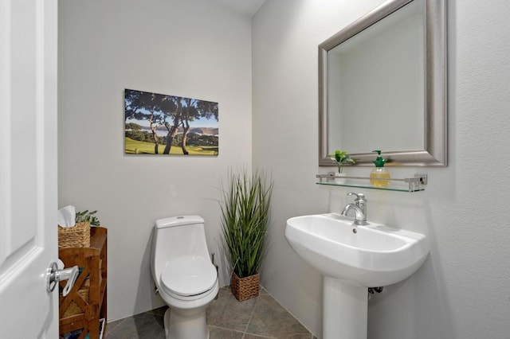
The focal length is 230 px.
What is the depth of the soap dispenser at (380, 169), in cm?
114.3
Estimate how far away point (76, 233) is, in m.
1.233
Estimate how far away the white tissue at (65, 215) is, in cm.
130.8
